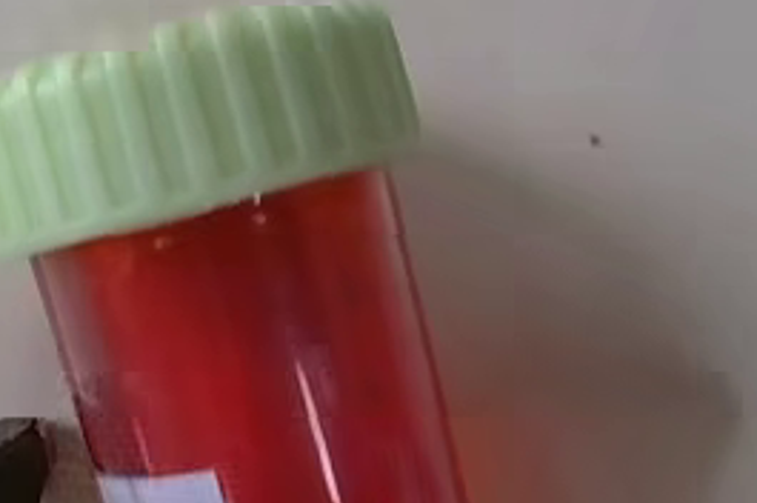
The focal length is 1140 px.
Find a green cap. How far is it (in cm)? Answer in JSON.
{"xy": [247, 101], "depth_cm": 7.7}
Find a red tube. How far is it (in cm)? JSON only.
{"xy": [247, 341], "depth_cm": 8.0}
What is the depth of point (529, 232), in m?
0.107
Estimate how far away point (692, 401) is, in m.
0.111
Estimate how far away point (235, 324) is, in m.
0.080
